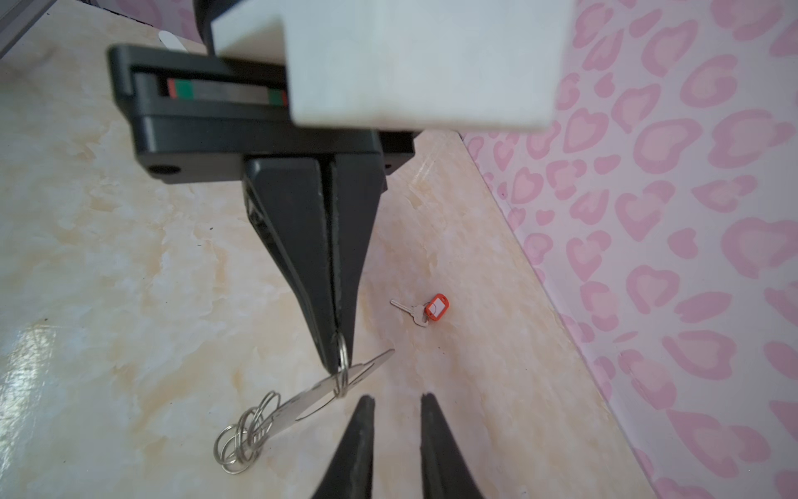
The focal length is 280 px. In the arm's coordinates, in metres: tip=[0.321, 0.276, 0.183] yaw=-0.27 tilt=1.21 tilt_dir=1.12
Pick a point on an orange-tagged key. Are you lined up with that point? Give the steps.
Orange-tagged key: at (436, 307)
Where the gripper would land if lowered straight down: (297, 463)
Error right in the image ≈ 0.141 m
Error up in the image ≈ 0.157 m
Image right, in the arm's axes = (cos(yaw), sin(yaw)) = (cos(-0.27), sin(-0.27)) = (0.964, -0.267)
Image up, in the arm's axes = (-sin(yaw), cos(yaw)) = (0.267, 0.964)
Move = error right × image right + error up × image up = 0.141 × (0.964, -0.267) + 0.157 × (0.267, 0.964) = (0.178, 0.114) m
New position = tip + move = (0.321, 0.276) + (0.178, 0.114) = (0.499, 0.390) m
Distance to move = √(0.178² + 0.114²) = 0.211 m
Lined up (within 0.02 m)? 0.211 ≥ 0.02, so no
